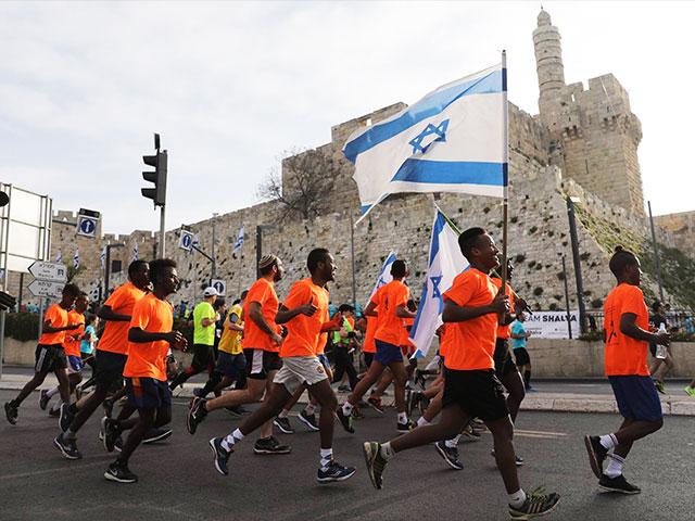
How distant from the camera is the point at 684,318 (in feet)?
47.9

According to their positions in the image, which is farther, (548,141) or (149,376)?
(548,141)

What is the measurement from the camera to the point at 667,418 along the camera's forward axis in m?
6.44

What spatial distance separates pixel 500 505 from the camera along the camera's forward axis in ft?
11.3

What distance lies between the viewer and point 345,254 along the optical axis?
28.8 m

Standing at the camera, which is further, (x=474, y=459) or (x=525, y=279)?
(x=525, y=279)

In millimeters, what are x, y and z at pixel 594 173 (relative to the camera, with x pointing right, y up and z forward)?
(16280, 5761, 36531)

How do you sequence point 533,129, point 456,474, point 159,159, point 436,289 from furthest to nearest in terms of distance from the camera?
point 533,129
point 159,159
point 436,289
point 456,474

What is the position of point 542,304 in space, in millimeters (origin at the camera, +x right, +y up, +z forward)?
(7269, -1640, 20672)

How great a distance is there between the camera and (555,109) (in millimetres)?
38406

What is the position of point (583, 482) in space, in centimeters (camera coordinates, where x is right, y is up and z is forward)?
(168, -158, 393)

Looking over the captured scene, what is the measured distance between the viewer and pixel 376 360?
625 centimetres

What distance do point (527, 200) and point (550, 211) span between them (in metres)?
1.26

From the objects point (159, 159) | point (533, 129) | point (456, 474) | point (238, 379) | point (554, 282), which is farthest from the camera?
point (533, 129)

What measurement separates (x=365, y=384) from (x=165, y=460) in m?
2.22

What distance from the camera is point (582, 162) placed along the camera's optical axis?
1454 inches

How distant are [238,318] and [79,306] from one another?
2.05m

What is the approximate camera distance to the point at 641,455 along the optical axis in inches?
185

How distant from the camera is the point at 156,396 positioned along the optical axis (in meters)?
4.25

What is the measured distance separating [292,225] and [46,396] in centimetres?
2525

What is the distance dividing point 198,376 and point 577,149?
1231 inches

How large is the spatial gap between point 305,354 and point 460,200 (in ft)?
72.9

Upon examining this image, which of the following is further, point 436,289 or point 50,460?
point 436,289
